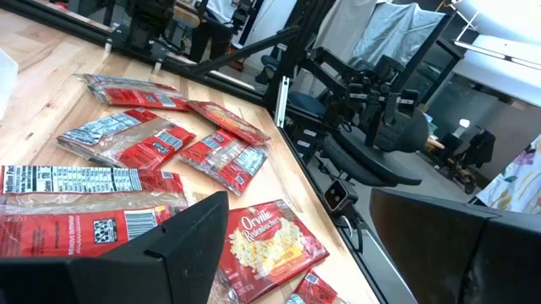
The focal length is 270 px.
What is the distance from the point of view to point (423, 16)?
1663mm

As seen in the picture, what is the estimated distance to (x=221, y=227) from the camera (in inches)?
3.84

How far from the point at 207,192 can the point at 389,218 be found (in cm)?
31.8

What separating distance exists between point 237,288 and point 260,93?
2.052 feet

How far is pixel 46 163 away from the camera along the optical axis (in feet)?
0.952

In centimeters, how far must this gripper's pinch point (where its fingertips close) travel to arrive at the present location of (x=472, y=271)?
6.2

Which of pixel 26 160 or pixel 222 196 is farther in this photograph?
pixel 26 160

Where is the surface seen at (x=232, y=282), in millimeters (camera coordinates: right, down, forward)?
(-38, 121, 259)

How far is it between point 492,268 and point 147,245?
0.073 m

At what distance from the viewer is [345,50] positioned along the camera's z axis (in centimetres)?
214.0

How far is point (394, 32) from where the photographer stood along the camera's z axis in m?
1.840

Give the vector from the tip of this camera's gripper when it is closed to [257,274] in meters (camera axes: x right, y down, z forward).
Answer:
(-0.026, 0.104, 0.171)

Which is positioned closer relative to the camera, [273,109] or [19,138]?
[19,138]

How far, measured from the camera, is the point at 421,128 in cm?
153.5

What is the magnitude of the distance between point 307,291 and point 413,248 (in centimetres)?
24.5

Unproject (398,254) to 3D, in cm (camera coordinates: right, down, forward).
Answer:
(4.0, 3.1, 8.5)

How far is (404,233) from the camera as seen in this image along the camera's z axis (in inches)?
3.19

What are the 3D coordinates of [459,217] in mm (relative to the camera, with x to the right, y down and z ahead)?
(44, 15, 64)

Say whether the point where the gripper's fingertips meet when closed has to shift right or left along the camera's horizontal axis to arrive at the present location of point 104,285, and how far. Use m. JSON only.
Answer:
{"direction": "left", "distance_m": 0.038}

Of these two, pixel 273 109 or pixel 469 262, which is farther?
pixel 273 109

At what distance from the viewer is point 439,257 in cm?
6.6

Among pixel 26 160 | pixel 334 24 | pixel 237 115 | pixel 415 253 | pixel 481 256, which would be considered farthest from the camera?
pixel 334 24

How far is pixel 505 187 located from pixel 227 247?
2.595 metres

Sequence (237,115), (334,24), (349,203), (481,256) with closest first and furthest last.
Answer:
(481,256) < (349,203) < (237,115) < (334,24)

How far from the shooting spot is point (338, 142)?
1504 millimetres

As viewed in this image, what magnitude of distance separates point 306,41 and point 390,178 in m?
1.013

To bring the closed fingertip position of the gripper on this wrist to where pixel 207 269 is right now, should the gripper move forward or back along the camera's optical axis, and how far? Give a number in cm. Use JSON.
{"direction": "back", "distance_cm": 2.5}
